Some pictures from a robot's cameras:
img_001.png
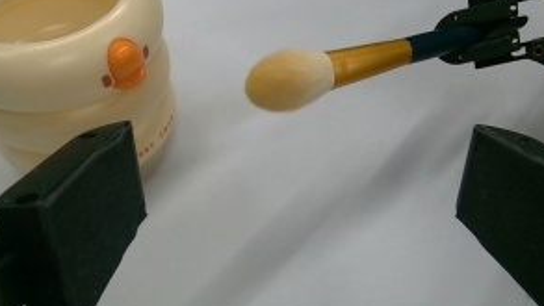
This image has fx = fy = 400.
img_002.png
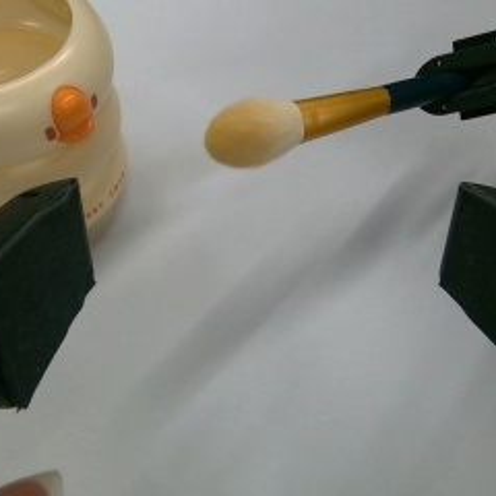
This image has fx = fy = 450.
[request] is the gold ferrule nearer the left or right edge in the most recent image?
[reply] Right.
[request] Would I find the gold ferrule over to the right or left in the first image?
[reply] Right.
